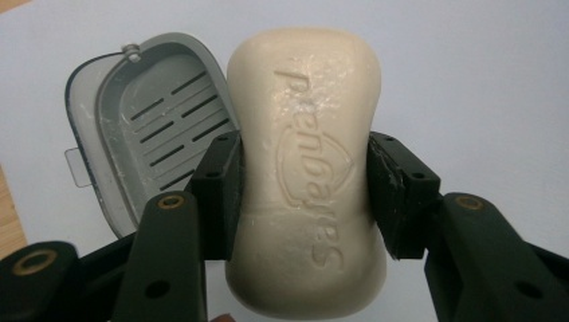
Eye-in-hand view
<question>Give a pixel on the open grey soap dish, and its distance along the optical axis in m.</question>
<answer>column 144, row 128, 0.176 meters</answer>
